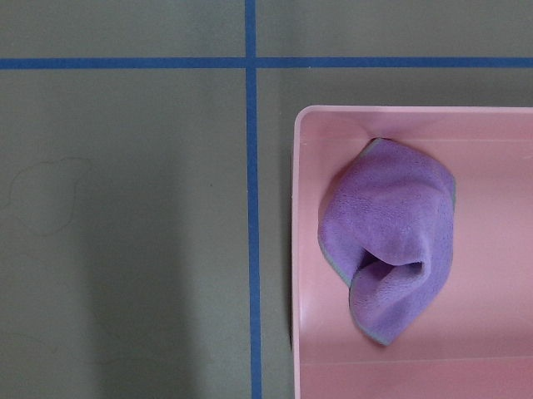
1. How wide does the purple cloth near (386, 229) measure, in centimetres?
Close to 13.6 centimetres.
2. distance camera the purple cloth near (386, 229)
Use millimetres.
Looks like 309 millimetres.
